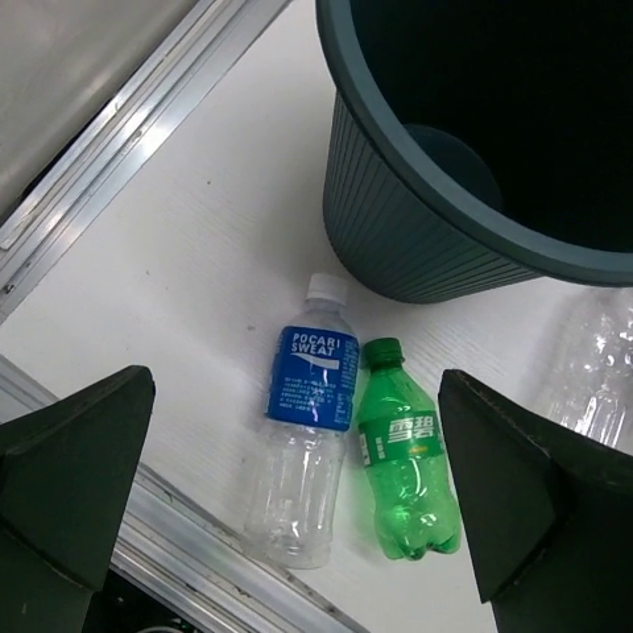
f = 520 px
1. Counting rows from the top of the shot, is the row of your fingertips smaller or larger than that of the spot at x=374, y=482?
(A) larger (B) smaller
B
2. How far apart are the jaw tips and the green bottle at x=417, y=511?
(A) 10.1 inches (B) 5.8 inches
A
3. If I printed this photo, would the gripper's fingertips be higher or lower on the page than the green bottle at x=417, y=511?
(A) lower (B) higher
B
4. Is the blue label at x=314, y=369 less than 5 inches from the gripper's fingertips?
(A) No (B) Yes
A
